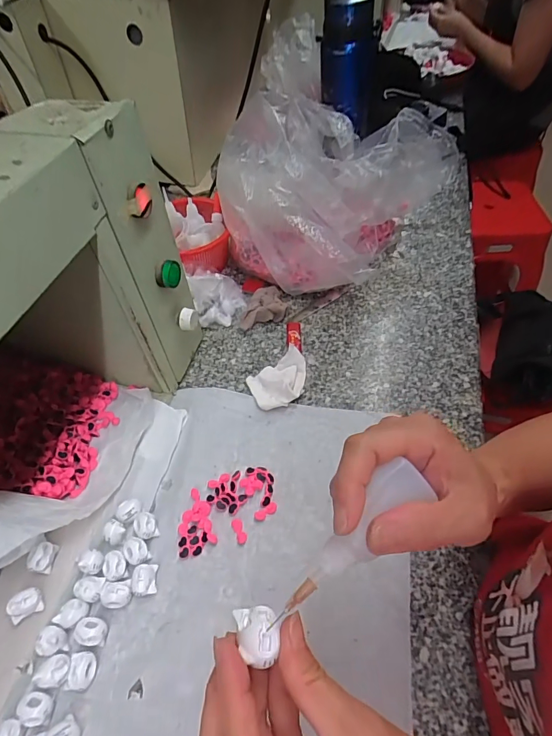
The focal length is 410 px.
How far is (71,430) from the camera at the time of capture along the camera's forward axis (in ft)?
1.463

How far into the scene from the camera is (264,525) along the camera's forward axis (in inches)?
15.55

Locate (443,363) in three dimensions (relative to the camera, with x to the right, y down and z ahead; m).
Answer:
(0.208, -0.005, 0.513)

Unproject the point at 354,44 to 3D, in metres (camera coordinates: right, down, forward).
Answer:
(0.111, -0.456, 0.602)

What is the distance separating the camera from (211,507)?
40.7 cm

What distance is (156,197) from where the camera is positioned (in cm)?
39.3

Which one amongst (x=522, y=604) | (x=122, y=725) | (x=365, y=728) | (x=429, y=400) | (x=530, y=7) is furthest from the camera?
(x=530, y=7)

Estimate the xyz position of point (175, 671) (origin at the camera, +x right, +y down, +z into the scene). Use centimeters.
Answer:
(-8.1, 24.5, 32.0)

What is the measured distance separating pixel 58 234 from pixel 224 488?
27.1 centimetres

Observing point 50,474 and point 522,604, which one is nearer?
point 522,604

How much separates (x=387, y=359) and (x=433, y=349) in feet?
0.203

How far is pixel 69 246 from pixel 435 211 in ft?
2.042

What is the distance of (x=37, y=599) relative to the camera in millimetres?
340

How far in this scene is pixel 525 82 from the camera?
1126mm

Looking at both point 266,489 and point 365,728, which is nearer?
point 365,728

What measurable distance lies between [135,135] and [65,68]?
0.526m

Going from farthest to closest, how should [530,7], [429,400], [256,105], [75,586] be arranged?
[530,7], [256,105], [429,400], [75,586]

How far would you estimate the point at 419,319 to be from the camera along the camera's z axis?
1.848 feet

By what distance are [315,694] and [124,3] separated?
33.39 inches

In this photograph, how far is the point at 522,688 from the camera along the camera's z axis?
218mm

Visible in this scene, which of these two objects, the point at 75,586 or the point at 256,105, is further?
the point at 256,105

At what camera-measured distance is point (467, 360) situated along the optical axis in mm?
513

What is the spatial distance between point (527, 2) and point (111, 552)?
1431 millimetres
